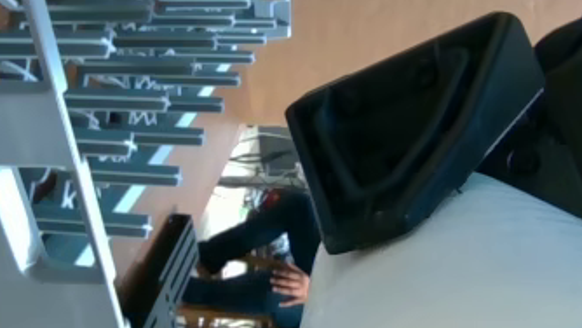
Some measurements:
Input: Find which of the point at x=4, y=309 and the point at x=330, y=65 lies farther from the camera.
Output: point at x=330, y=65
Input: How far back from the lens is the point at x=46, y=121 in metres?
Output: 0.222
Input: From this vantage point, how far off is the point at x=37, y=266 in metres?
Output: 0.268
